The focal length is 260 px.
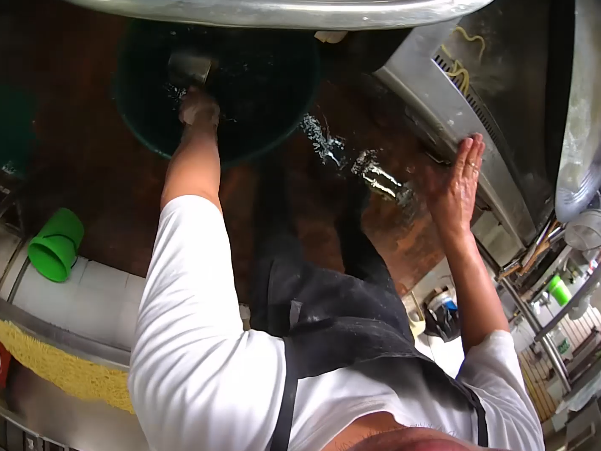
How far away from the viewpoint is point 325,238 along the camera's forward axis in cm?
147.3

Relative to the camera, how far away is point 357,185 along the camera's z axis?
136.5cm

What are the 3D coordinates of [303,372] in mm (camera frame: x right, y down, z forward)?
(3, 130, 206)

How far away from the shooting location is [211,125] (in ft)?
1.50

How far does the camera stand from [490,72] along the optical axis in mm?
340

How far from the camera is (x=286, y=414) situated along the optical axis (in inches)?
6.31

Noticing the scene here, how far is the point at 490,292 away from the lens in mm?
341

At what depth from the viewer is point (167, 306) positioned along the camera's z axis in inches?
7.80

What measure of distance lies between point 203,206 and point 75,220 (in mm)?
1197

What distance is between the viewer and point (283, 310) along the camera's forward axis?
1.876 feet

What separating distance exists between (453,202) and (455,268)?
110 mm

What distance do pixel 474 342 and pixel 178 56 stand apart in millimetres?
856

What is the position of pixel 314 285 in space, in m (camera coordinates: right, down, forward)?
(0.034, 0.145, 0.622)

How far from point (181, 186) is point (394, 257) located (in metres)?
1.82

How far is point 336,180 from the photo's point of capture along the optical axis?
1503 mm

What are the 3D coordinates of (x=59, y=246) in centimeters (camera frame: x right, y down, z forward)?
(-110.7, 10.6, 81.0)

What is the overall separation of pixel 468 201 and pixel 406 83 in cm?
22.8
